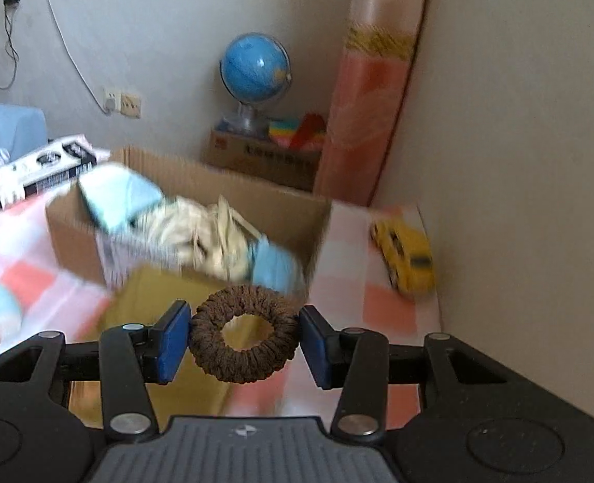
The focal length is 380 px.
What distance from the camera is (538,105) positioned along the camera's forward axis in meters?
0.258

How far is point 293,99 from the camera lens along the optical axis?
122.2cm

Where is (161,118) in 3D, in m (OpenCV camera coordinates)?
(-0.491, -0.452, 1.306)

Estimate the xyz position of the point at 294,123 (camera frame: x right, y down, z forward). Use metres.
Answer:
(-0.002, -0.371, 1.183)

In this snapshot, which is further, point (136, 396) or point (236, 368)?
point (236, 368)

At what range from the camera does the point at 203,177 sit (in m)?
0.376

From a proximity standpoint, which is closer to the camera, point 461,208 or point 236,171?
point 461,208

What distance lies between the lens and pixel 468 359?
0.274 ft

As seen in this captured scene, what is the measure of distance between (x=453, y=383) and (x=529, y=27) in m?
0.349

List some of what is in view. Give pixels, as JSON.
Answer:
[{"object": "brown scrunchie", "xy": [244, 342]}]

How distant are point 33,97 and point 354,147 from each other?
137.5cm

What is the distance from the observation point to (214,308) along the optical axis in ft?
0.438

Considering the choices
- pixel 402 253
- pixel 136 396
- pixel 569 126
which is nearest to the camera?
pixel 136 396

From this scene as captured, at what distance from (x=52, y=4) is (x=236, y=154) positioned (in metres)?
0.985

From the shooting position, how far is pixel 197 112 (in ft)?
4.201

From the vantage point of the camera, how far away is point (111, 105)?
4.232 feet

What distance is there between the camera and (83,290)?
0.303m

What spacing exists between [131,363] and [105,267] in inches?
9.72
